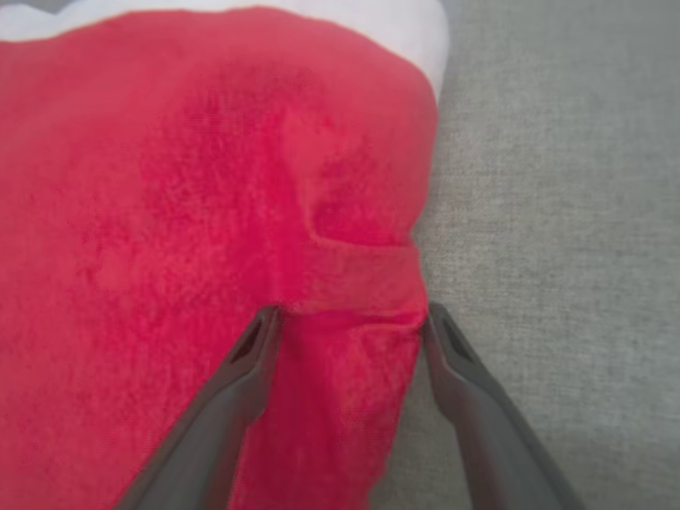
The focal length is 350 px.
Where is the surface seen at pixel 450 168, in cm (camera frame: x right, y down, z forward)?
(3.6, -2.8, 11.3)

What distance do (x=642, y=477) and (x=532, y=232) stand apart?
7.0cm

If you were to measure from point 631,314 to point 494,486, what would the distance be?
6.8cm

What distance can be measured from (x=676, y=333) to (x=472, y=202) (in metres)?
0.07

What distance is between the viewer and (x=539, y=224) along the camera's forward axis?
0.10 metres

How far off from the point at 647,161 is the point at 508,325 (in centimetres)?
6.5

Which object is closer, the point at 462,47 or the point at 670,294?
the point at 670,294

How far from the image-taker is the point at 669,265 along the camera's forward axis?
0.308 ft

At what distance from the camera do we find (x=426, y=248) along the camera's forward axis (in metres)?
0.11

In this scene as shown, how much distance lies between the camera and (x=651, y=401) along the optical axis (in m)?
0.09

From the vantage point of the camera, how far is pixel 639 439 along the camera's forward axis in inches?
3.49

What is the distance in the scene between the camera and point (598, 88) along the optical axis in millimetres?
109

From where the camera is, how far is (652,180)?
9.9 centimetres

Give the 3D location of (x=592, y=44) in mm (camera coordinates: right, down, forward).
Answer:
(84, -71, 113)

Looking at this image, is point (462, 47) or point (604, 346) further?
point (462, 47)

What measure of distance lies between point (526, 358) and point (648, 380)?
0.03m

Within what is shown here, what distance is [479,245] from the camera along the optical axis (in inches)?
4.20

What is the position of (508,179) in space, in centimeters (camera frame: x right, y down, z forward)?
(5.3, -2.3, 10.9)

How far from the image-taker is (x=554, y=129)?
10.9 centimetres
